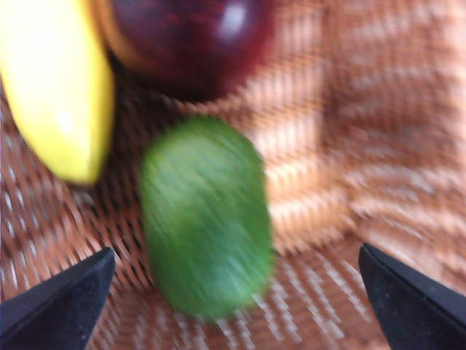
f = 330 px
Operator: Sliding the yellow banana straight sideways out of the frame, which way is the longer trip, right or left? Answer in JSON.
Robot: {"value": "right"}
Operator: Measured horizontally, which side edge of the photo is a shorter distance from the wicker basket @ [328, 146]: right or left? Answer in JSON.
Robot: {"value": "right"}
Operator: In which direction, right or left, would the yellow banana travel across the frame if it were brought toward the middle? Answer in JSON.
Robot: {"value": "right"}
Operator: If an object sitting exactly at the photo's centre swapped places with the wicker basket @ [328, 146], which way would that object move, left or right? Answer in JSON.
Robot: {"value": "right"}
